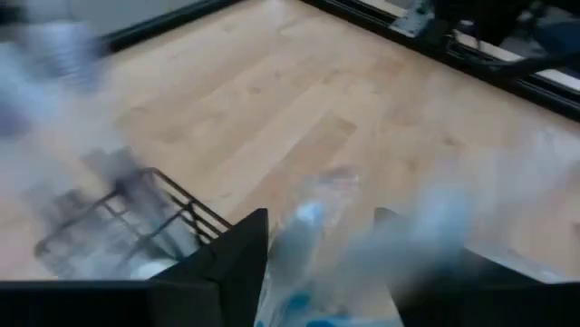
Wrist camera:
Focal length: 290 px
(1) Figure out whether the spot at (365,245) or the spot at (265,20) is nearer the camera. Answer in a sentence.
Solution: From the camera's viewpoint, the closer of the spot at (265,20) and the spot at (365,245) is the spot at (365,245).
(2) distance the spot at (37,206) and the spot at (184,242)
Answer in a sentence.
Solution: Between the spot at (37,206) and the spot at (184,242), the distance is 170 mm.
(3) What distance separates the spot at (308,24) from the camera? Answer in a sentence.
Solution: Relative to the camera, the spot at (308,24) sits at a depth of 568 mm.
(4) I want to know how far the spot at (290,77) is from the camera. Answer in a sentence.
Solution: The spot at (290,77) lies at roughly 448 mm from the camera.
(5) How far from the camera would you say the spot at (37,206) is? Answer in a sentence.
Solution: The spot at (37,206) lies at roughly 264 mm from the camera.
